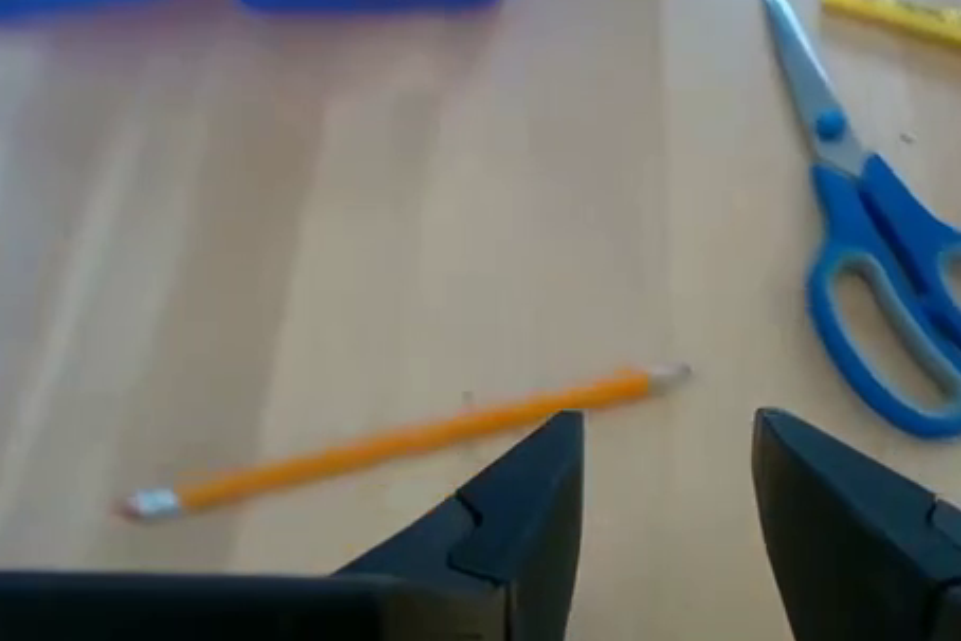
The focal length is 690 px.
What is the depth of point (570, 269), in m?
0.24
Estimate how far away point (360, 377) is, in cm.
23.5
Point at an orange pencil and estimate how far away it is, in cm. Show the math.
Location: (401, 438)
Edge pixels: (125, 512), (687, 371)
Span in pixels = sqrt((687 - 125)^2 + (512 - 371)^2) = 579 px
Physical span ≈ 19.0 cm
Depth = focal length * physical span / span in pixels = 690 * 19.0 / 579 = 22.6 cm
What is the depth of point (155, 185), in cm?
27.7
